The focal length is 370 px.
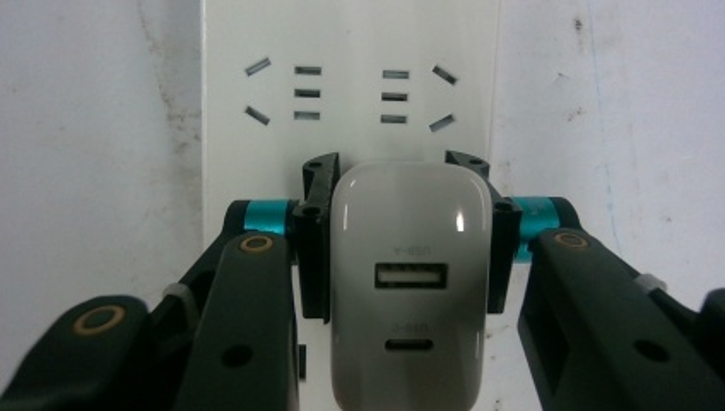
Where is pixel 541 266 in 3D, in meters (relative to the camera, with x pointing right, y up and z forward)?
(0.036, -0.012, 0.075)

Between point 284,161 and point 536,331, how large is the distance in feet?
0.254

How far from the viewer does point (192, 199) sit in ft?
0.455

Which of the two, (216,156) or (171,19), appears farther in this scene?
(171,19)

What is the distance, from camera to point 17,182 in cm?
13.7

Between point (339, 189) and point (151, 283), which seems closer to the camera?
point (339, 189)

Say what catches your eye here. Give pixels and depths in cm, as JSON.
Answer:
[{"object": "white USB charger", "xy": [411, 290], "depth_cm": 7.9}, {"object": "white power strip", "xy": [359, 52], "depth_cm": 10.6}]

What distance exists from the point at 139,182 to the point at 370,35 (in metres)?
0.100

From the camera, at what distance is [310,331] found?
10.1 cm

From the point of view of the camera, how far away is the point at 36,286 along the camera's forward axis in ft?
0.465

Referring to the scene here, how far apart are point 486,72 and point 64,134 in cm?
14.8

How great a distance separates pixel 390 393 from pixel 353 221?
3.9 centimetres

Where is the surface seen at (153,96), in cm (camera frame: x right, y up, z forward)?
(-7.6, 3.9, 13.4)

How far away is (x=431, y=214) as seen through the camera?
0.253ft

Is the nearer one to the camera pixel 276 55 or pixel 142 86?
pixel 276 55

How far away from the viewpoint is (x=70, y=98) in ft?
0.439

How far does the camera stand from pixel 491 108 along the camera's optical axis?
108 millimetres

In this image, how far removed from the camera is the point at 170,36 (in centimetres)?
13.2
